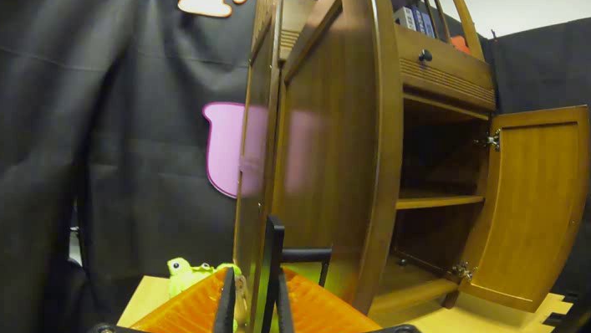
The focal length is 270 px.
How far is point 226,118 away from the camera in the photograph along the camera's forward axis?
2.334 feet

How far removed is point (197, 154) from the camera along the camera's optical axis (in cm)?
69.9

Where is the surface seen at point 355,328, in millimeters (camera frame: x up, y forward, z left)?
(-67, 80, -24)

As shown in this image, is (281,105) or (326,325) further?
(281,105)

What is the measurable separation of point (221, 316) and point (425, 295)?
2.187ft

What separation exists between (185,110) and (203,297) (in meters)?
0.68

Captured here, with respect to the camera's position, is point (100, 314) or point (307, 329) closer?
point (307, 329)

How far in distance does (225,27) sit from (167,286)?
2.942 ft

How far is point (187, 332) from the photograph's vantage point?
0.233 feet

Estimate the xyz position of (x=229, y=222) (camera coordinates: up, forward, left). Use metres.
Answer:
(-0.185, 0.740, 0.186)

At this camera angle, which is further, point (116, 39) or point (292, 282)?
point (116, 39)

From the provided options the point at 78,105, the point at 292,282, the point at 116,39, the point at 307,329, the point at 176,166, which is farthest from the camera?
the point at 176,166

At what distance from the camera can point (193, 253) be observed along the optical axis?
708 mm

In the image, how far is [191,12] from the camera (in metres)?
0.65

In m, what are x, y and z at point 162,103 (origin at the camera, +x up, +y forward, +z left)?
(0.197, 0.653, 0.364)

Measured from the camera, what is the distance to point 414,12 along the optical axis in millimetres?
688

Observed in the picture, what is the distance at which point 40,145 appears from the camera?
28.2cm

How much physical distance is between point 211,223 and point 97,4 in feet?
2.40

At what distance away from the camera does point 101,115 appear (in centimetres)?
51.6

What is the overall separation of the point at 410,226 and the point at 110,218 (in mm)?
912

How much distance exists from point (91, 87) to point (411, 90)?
62.7 cm

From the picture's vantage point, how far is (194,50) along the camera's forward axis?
67.4 cm

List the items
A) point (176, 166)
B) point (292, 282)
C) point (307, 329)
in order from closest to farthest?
point (307, 329) < point (292, 282) < point (176, 166)
